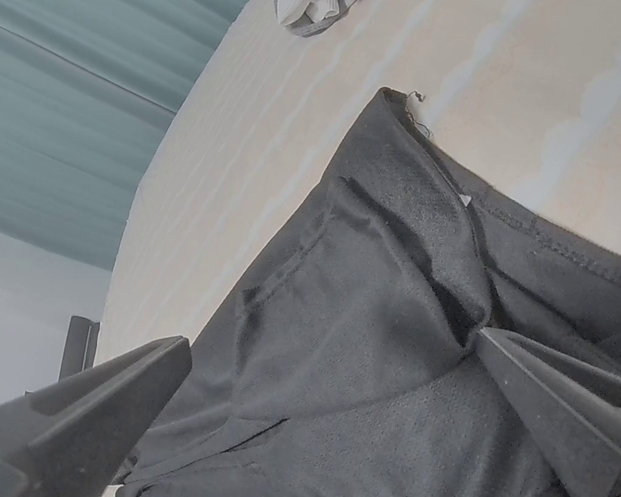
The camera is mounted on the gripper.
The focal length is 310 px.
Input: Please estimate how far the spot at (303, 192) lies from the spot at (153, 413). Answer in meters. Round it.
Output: My estimate is 0.19 m.
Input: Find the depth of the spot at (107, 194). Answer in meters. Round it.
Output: I'd say 1.92 m.
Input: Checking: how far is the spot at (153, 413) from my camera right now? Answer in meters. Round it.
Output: About 0.08 m.
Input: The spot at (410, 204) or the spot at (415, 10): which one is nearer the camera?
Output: That would be the spot at (410, 204).
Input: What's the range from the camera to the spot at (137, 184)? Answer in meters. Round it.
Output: Roughly 1.91 m.
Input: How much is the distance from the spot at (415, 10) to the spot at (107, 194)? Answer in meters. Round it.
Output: Roughly 2.27 m.
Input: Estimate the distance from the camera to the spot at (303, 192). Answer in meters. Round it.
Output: It's roughly 0.24 m from the lens.
